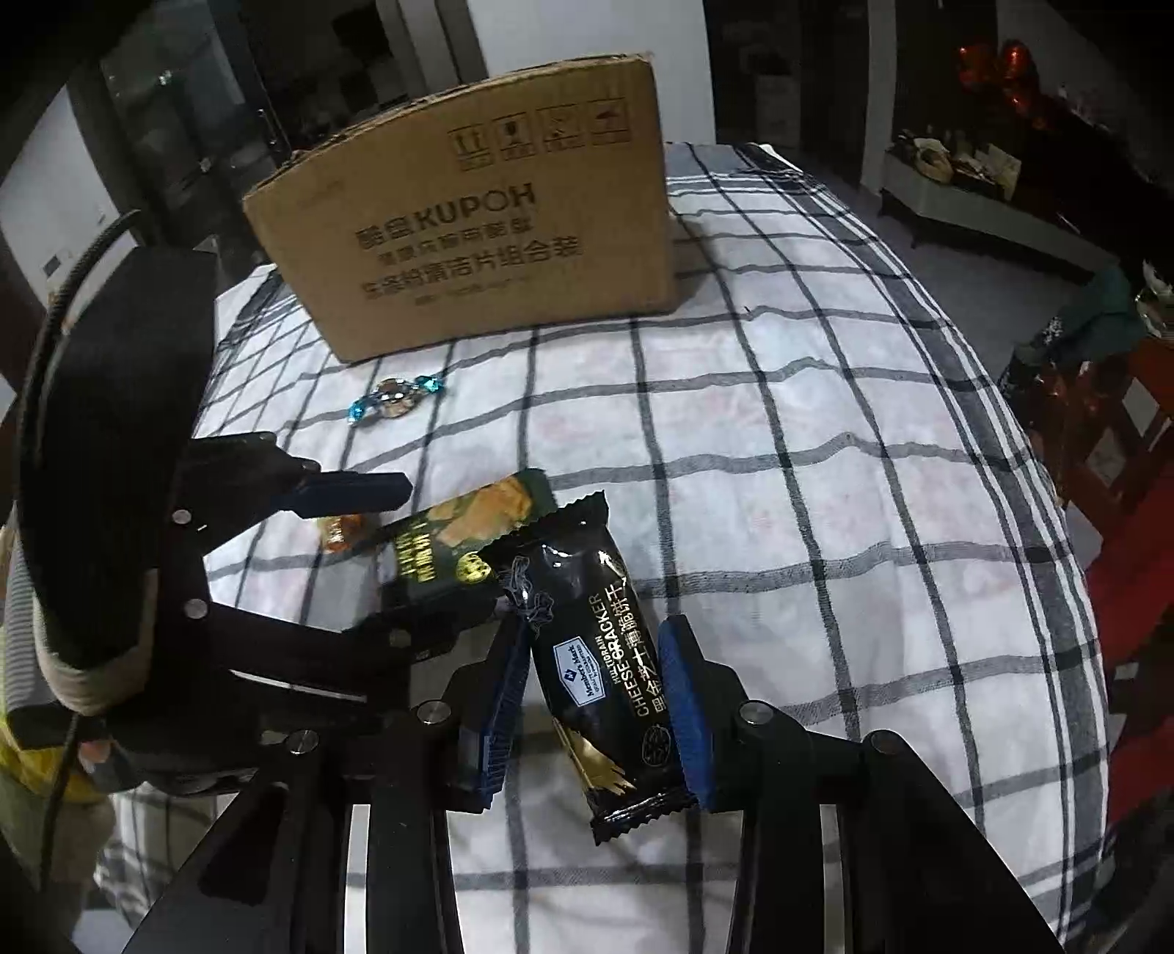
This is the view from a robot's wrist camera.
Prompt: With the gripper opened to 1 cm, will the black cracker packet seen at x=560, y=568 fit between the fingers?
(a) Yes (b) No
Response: (b)

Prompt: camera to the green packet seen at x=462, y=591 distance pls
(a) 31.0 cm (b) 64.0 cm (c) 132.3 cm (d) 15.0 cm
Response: (d)

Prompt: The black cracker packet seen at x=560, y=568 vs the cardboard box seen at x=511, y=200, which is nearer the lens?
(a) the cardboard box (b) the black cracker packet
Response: (b)

